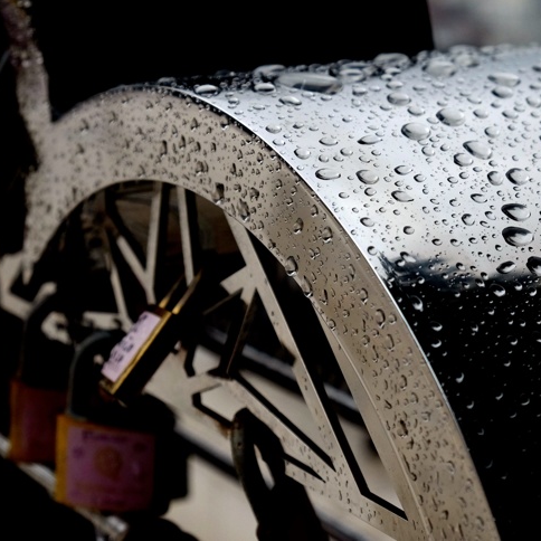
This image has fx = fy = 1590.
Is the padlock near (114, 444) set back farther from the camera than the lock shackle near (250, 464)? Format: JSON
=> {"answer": true}
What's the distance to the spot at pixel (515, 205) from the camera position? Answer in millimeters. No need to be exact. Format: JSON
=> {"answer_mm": 467}
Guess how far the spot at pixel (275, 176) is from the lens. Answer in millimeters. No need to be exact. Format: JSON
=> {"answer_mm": 458}
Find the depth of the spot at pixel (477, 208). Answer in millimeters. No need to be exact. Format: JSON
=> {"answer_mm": 461}
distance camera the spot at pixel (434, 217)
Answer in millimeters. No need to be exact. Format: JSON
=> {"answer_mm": 453}
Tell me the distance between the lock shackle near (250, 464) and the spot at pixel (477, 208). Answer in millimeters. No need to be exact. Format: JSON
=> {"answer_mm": 113}
